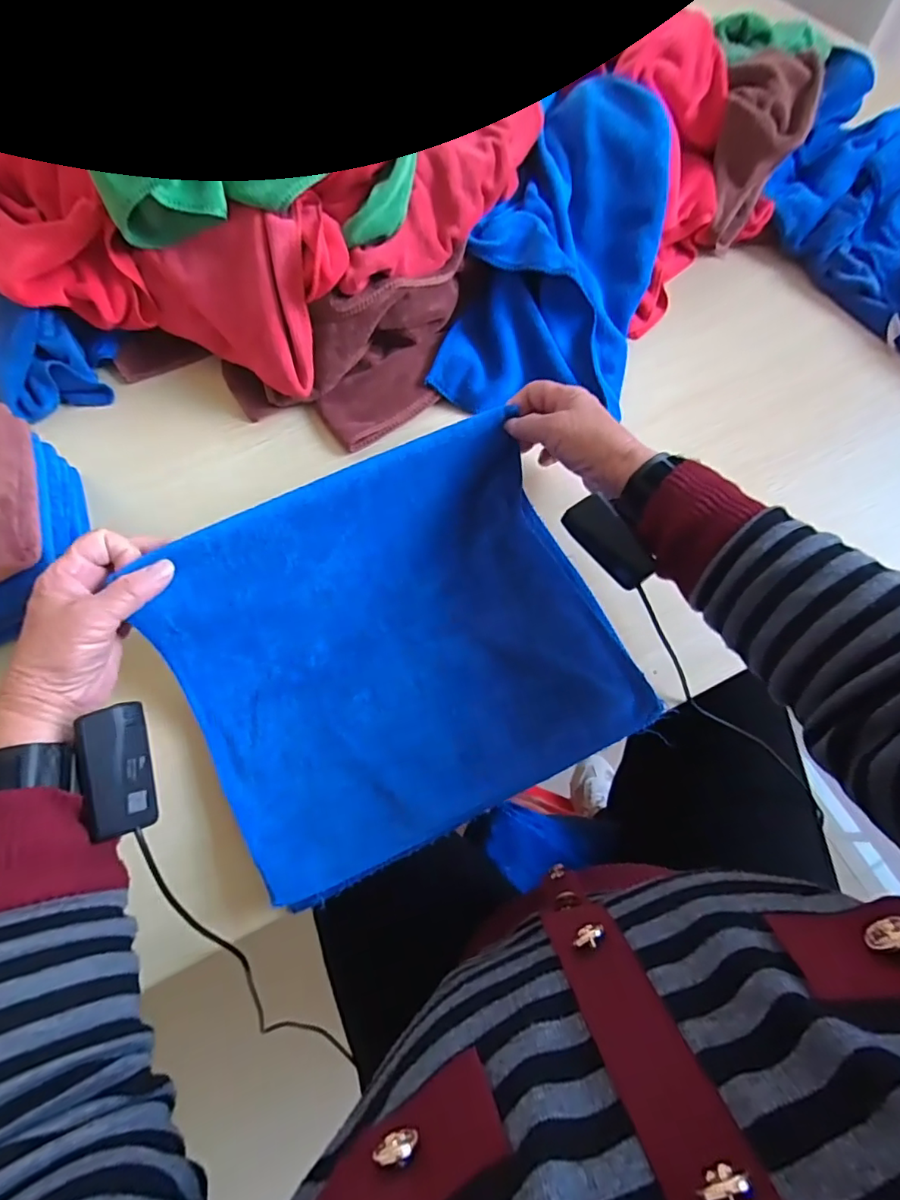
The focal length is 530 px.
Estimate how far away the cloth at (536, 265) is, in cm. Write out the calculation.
Edges: (584, 80), (506, 401)
True size ≈ 32.9 cm
Size in the image = √((584 - 506)² + (401 - 80)²) = 330 px
Depth = focal length × true size / size in the image = 530 × 32.9 / 330 = 52.8 cm
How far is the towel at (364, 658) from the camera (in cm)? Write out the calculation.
Edges: (221, 790), (592, 592)
True size ≈ 30.7 cm
Size in the image = √((592 - 221)² + (790 - 592)²) = 421 px
Depth = focal length × true size / size in the image = 530 × 30.7 / 421 = 38.6 cm
